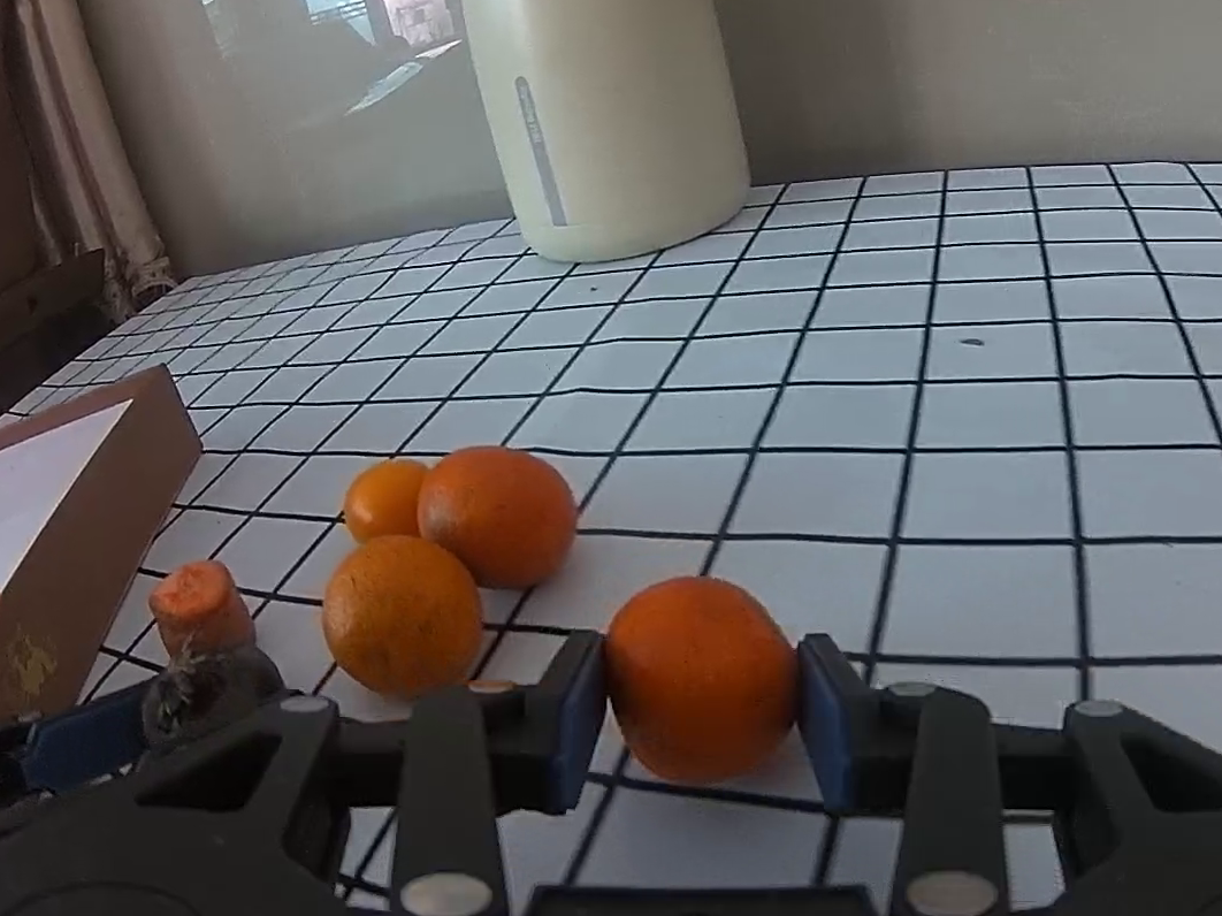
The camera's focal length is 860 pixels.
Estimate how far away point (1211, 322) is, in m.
0.267
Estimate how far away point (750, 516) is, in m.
0.236
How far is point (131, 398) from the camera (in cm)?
32.7
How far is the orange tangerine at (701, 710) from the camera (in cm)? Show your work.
Physical size ≈ 3.3 cm
Opposite edges: (701, 577), (701, 784)
Size in pixels = 784 - 577 = 207 px
Depth = focal length · physical size / size in pixels = 860 · 3.3 / 207 = 13.7 cm
